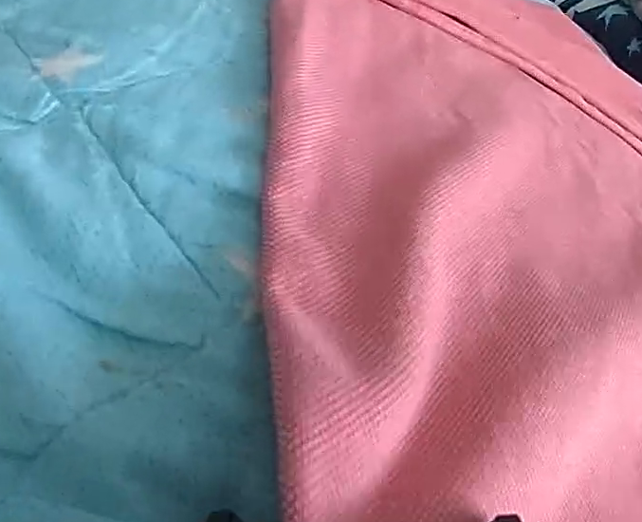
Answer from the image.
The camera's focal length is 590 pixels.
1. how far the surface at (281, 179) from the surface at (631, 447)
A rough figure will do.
The distance is about 5 in.
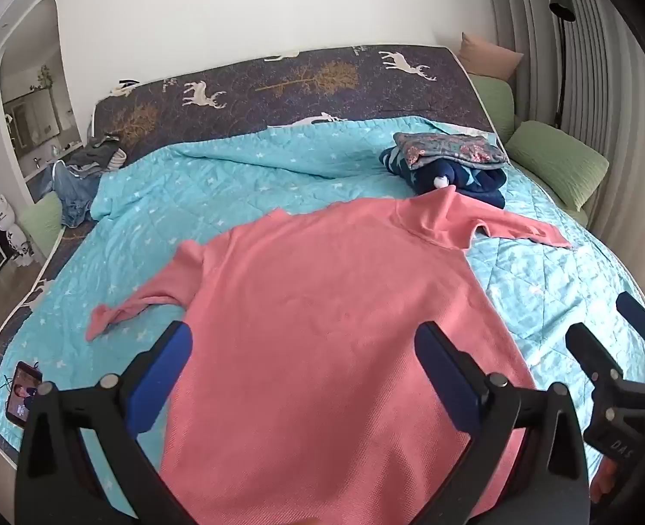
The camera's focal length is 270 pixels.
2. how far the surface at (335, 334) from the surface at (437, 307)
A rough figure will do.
The distance is about 5 in.
